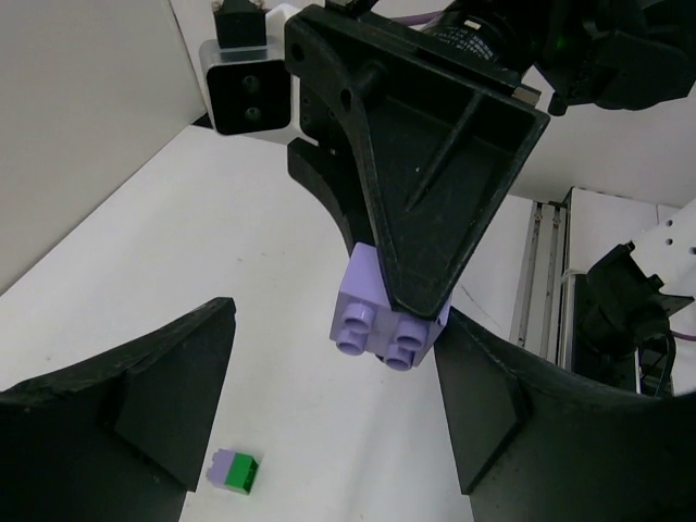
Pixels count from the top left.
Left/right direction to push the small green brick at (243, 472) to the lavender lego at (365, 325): right.
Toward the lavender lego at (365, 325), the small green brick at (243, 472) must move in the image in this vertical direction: up.
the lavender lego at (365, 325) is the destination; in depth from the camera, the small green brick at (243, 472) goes closer
